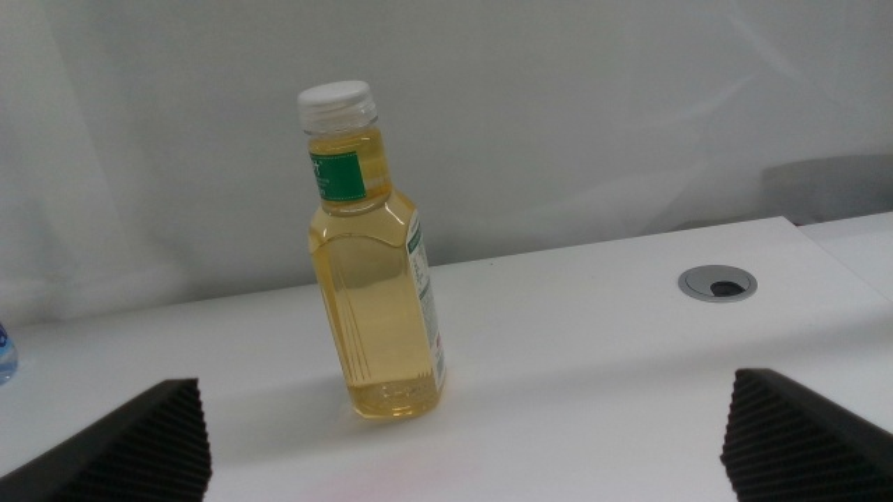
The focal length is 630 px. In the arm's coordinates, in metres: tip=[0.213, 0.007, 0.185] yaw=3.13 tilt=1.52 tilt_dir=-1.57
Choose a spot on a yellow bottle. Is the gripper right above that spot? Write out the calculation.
Yellow bottle: at (373, 314)
Spot straight below the gripper: below the picture
Offset right in the picture ~ -0.061 m
Offset up in the picture ~ 0.216 m
Picture right, in the arm's axes = (cos(yaw), sin(yaw)) = (cos(3.13), sin(3.13)) = (-1.000, 0.012)
Picture up, in the arm's axes = (-sin(yaw), cos(yaw)) = (-0.012, -1.000)
Move = offset right * picture right + offset up * picture up = -0.061 * (-1.000, 0.012) + 0.216 * (-0.012, -1.000) = (0.058, -0.217) m
Target = tip + move = (0.213, 0.007) + (0.058, -0.217) = (0.271, -0.210) m
Distance to move = sqrt(0.058**2 + (-0.217)**2) = 0.225 m
Lined up (within 0.02 m)? 0.225 >= 0.02, so no
